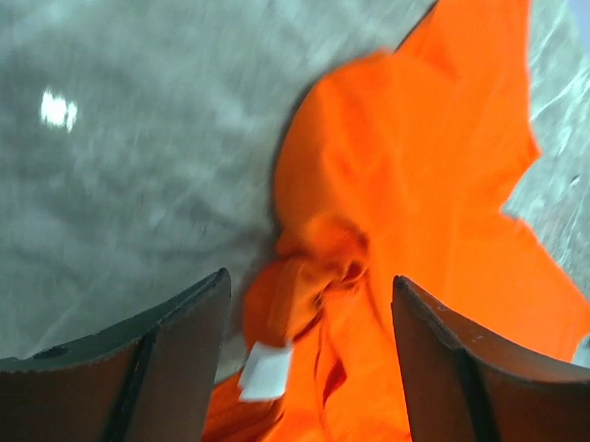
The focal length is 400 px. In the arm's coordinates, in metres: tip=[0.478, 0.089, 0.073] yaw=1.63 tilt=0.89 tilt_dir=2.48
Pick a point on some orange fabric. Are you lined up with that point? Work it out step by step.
Orange fabric: pixel (410, 145)
Where the gripper would land if lowered vertically: (237, 247)
Gap right in the image: about 0.110 m
Gap up in the image: about 0.048 m
Image right, in the arm's axes = (cos(yaw), sin(yaw)) = (cos(1.63), sin(1.63)) = (-0.059, 0.998)
Image up, in the arm's axes = (-sin(yaw), cos(yaw)) = (-0.998, -0.059)
Move = gap right * image right + gap up * image up = 0.110 * (-0.059, 0.998) + 0.048 * (-0.998, -0.059) = (-0.054, 0.107) m
Target = tip + move = (0.478, 0.089) + (-0.054, 0.107) = (0.424, 0.196) m
Length of the move = sqrt((-0.054)^2 + 0.107^2) = 0.120 m
Lined up (within 0.02 m)? 0.120 >= 0.02, so no
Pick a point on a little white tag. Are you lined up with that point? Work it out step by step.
Little white tag: pixel (264, 376)
Where the gripper would land if lowered vertically: (237, 247)
Gap right in the image: about -0.007 m (measured in the arm's xy plane; from this camera angle, the point appears right of the landing spot)
Gap up in the image: about -0.050 m
Image right, in the arm's axes = (cos(yaw), sin(yaw)) = (cos(1.63), sin(1.63)) = (-0.059, 0.998)
Image up, in the arm's axes = (-sin(yaw), cos(yaw)) = (-0.998, -0.059)
Move = gap right * image right + gap up * image up = -0.007 * (-0.059, 0.998) + (-0.050) * (-0.998, -0.059) = (0.050, -0.004) m
Target = tip + move = (0.478, 0.089) + (0.050, -0.004) = (0.528, 0.085) m
Length of the move = sqrt(0.050^2 + (-0.004)^2) = 0.050 m
Lined up (within 0.02 m)? 0.050 >= 0.02, so no
